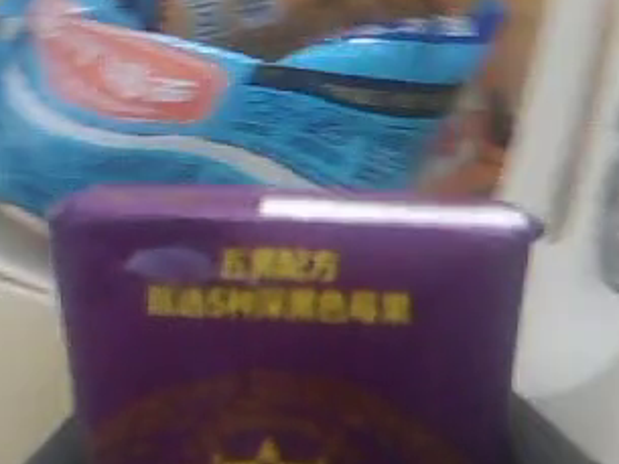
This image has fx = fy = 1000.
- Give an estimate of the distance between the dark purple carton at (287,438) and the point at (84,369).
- 0.8 in
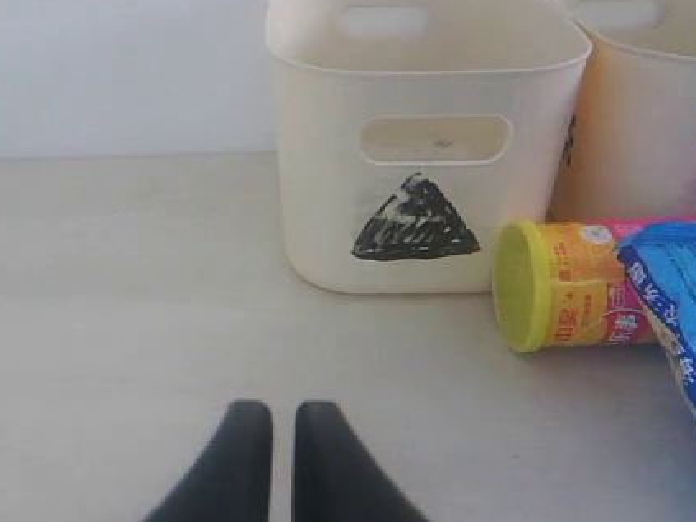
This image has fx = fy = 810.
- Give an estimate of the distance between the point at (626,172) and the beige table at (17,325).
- 14.3 in
